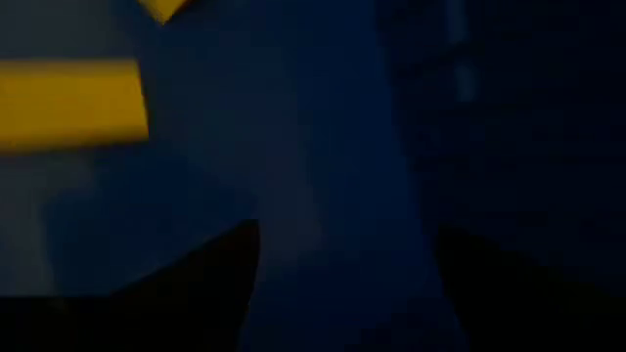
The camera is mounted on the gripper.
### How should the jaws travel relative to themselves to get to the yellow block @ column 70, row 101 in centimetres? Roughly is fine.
left by 11 cm; up by 4 cm; forward by 4 cm

